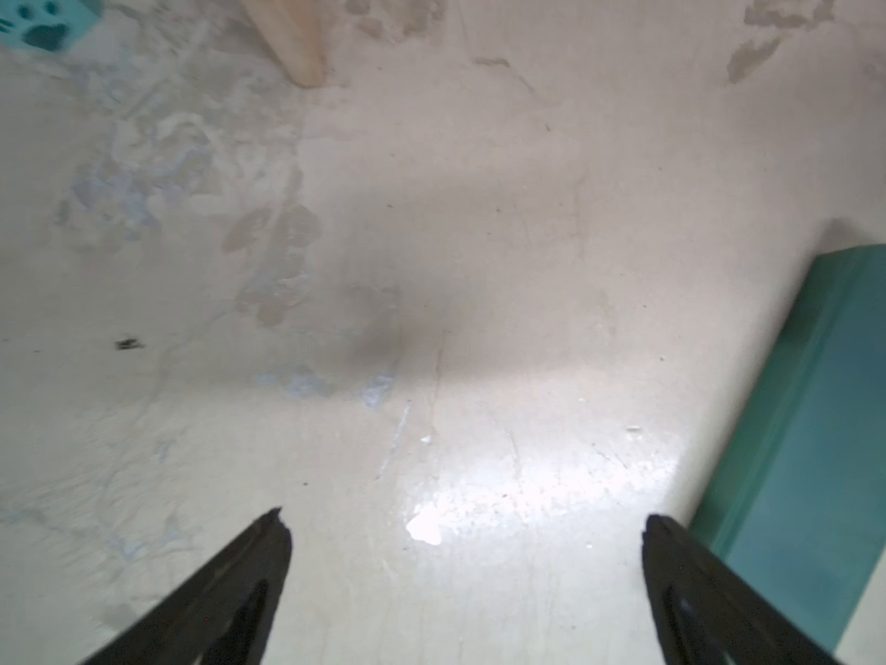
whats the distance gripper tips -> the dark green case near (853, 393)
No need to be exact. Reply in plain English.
Straight-line range from the fingertips to the dark green case near (853, 393): 20 cm.
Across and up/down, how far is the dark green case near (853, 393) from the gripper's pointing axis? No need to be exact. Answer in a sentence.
In the tool frame, pointing the fingers straight at the dark green case near (853, 393) calls for a shift of 18 cm to the right and 2 cm down.
